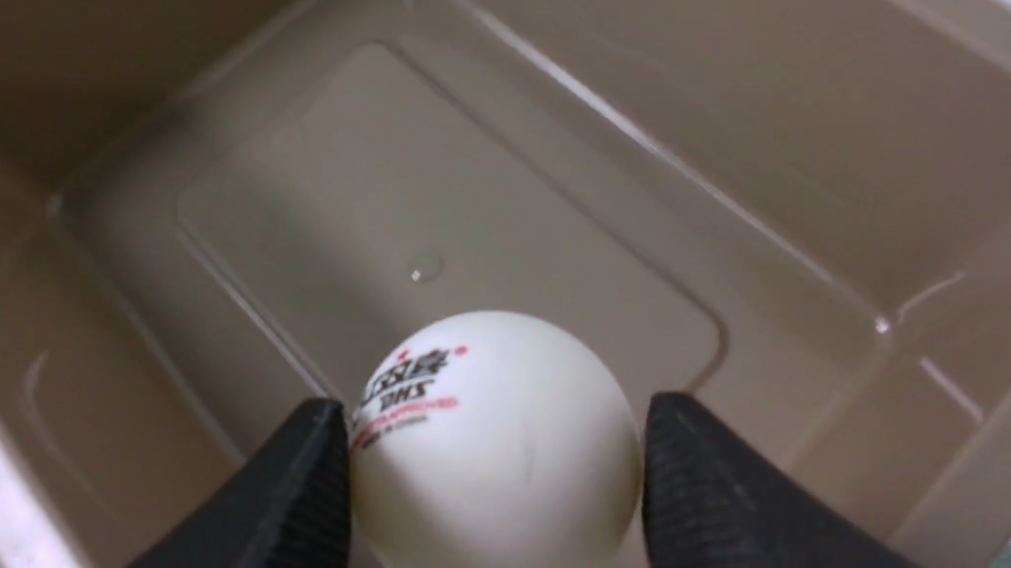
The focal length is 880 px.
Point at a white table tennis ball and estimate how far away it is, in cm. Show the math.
Location: (496, 449)
Edges: (352, 439), (637, 439)
Apparent size = 637 - 352 = 285 px
Physical size ≈ 3.5 cm
Depth = focal length × physical size / apparent size = 880 × 3.5 / 285 = 10.8 cm
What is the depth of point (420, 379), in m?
0.11
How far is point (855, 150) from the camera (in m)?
0.23
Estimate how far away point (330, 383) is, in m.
0.26
